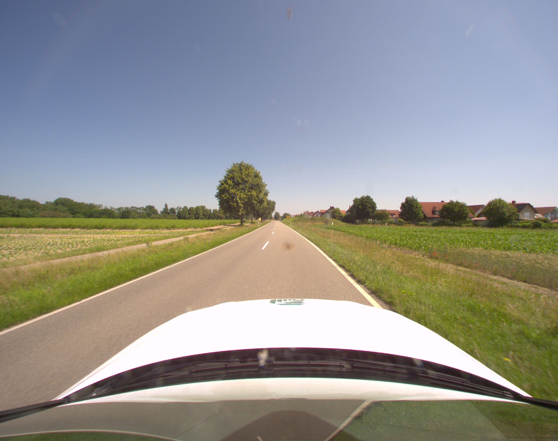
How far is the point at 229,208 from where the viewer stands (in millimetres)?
37758

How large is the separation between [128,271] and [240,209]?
29.8 meters

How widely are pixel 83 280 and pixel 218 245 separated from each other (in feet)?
26.2

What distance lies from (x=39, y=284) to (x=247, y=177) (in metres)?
33.3

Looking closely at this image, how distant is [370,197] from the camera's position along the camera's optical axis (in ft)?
252

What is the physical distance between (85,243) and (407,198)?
80.5m

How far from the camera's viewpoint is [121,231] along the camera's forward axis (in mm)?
40551

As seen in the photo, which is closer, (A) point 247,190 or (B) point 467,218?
(A) point 247,190

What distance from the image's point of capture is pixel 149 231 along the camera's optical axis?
40.6 m

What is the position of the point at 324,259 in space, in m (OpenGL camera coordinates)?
(1.71, -1.43, -7.90)

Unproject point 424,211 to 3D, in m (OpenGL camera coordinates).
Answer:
(53.26, 3.21, -76.06)

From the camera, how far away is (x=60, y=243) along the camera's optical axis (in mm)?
22254

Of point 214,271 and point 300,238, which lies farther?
point 300,238

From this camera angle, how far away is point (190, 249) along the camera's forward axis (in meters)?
10.2

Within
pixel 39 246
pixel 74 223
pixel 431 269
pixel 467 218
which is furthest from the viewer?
pixel 467 218

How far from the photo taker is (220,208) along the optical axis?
3629 cm

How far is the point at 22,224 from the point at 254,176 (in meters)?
45.2

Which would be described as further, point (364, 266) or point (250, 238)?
point (250, 238)

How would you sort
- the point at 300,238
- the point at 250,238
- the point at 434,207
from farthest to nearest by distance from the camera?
the point at 434,207 > the point at 250,238 > the point at 300,238

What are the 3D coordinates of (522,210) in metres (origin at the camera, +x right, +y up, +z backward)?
(84.01, 3.41, -71.08)

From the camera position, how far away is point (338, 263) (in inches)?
276

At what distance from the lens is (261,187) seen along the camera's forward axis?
3887cm

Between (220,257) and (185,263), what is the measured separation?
1.37 meters
